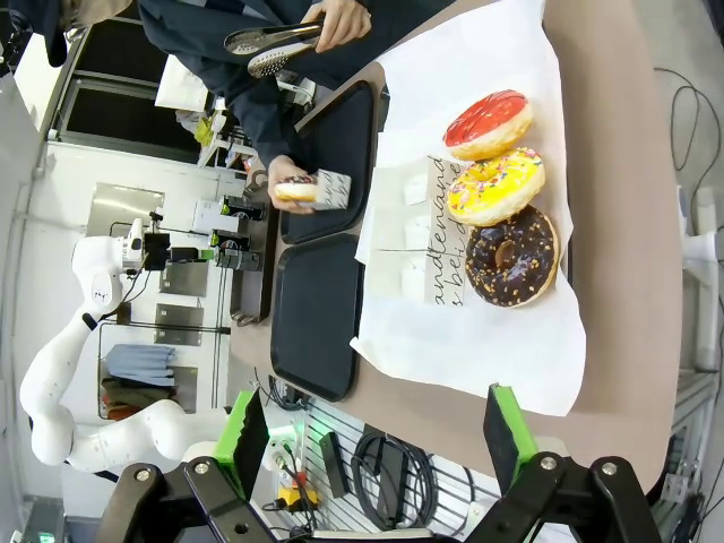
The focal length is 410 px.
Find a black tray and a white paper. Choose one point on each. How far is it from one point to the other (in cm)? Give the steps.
Black tray: at (318, 302), depth ≈ 71.5 cm
White paper: at (479, 344), depth ≈ 37.9 cm
Gap across the image ≈ 19.0 cm
Depth gap = 71.5 - 37.9 = 33.6 cm
Distance = √(gap across the image² + depth gap²) = √(19.0² + 33.6²) = 38.6 cm
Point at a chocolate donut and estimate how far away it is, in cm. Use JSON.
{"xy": [511, 263], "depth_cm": 32.7}
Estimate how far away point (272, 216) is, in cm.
95.5
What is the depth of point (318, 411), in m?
1.00
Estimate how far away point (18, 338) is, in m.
2.57
